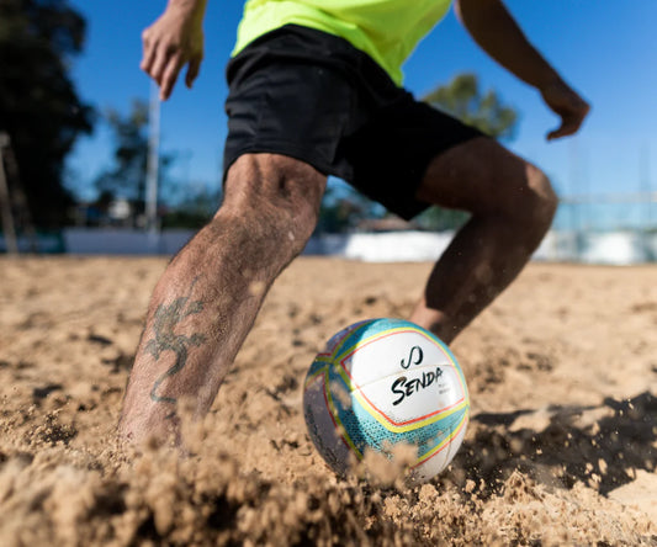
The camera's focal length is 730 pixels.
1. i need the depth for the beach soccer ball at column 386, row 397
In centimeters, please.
97.0 centimeters
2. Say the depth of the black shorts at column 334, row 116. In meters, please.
1.037 meters
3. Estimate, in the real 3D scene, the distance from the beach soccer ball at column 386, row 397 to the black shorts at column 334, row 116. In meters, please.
0.398 meters
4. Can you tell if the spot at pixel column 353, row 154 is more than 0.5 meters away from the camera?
yes
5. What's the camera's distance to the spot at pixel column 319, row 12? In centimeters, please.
109.3 centimeters
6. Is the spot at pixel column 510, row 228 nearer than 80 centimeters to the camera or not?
no
